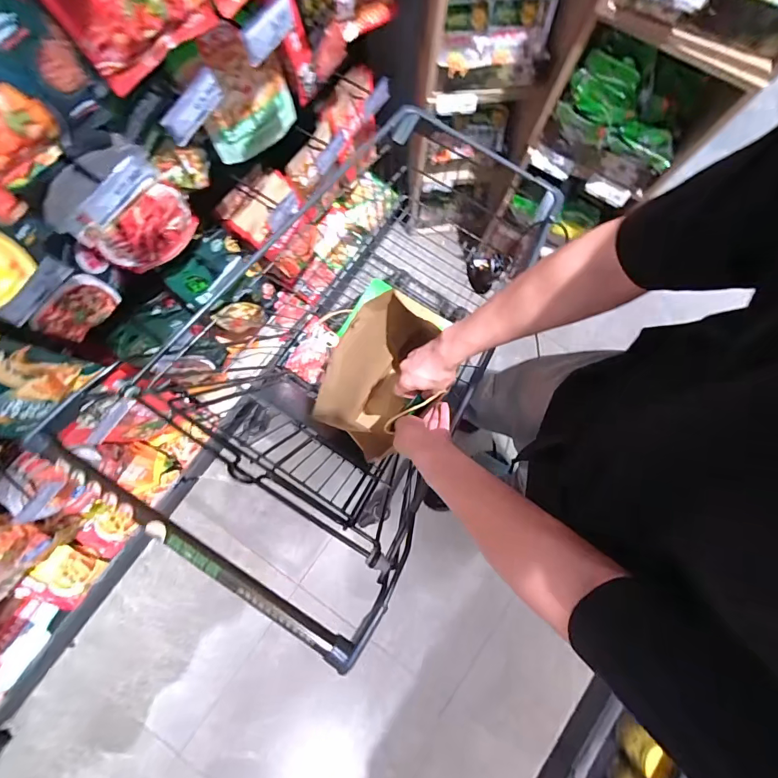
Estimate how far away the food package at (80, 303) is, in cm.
73.8
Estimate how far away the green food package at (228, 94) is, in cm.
79.1
